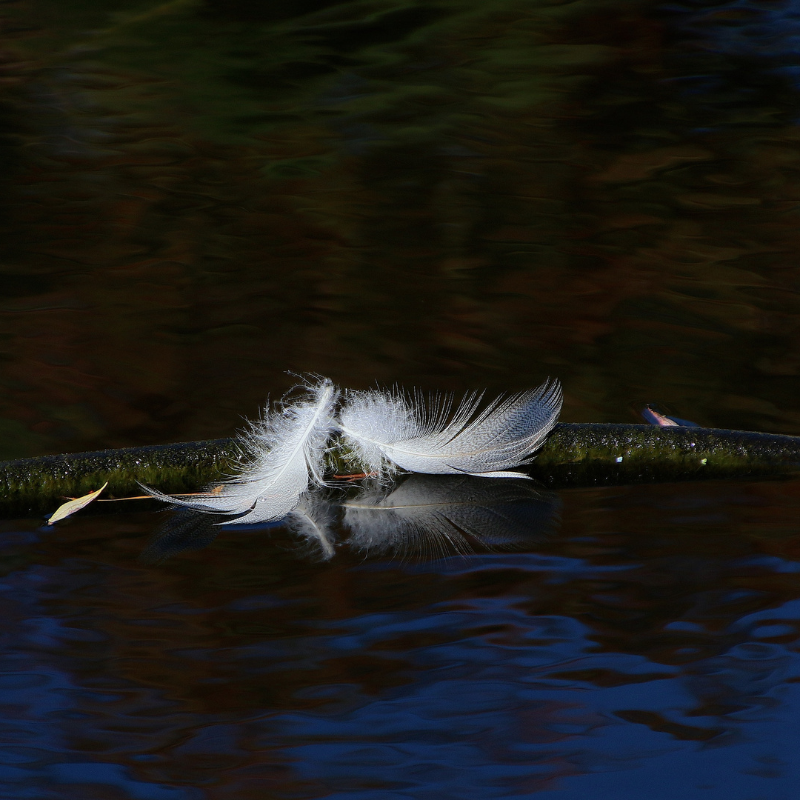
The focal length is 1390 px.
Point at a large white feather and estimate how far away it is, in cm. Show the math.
Pixel: (449, 431)
Opposite edges: (341, 431), (553, 426)
Size in the image = √((553 − 341)² + (431 − 426)²) = 212 px
Physical size ≈ 8.0 cm
Depth = focal length × physical size ÷ size in the image = 1390 × 8.0 ÷ 212 = 52.5 cm
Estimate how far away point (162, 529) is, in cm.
49.2
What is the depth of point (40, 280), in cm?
67.2
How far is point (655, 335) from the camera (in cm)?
60.4
